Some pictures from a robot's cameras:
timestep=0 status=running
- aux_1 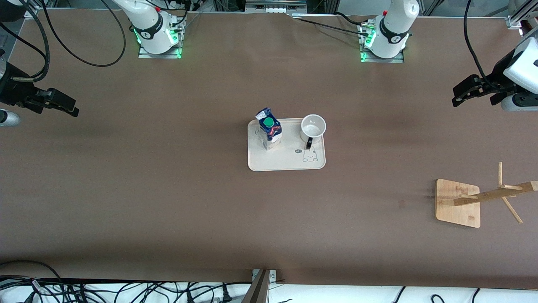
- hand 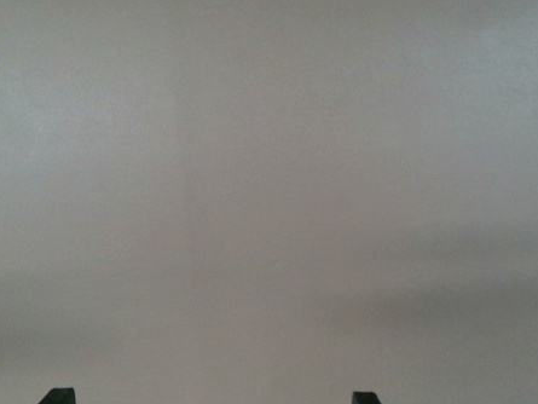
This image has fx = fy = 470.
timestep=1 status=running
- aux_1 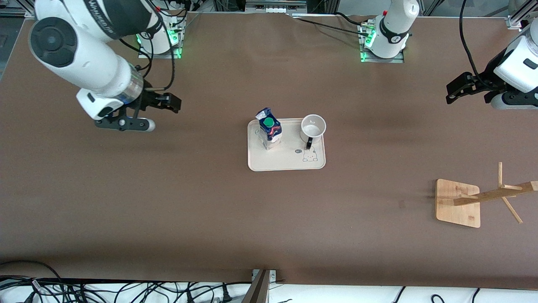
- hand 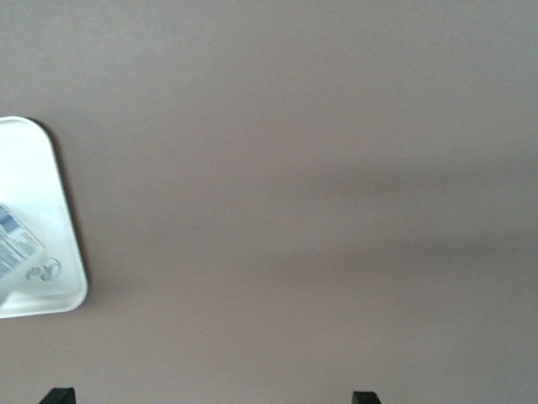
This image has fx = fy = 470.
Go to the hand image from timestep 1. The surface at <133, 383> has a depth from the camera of 55.8 centimeters.
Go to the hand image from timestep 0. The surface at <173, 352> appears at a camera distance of 58.6 centimeters.
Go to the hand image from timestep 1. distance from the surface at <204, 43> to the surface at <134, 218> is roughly 19.5 centimeters
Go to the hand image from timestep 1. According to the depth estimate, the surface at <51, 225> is 50.3 centimeters from the camera.
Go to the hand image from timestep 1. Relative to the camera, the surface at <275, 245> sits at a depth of 51.3 centimeters.
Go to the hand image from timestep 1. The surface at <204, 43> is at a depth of 46.1 centimeters.
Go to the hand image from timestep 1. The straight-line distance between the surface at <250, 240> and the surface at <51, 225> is 22.0 centimeters.
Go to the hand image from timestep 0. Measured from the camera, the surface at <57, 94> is 55.0 centimeters away.
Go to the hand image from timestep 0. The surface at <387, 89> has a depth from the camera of 55.7 centimeters.
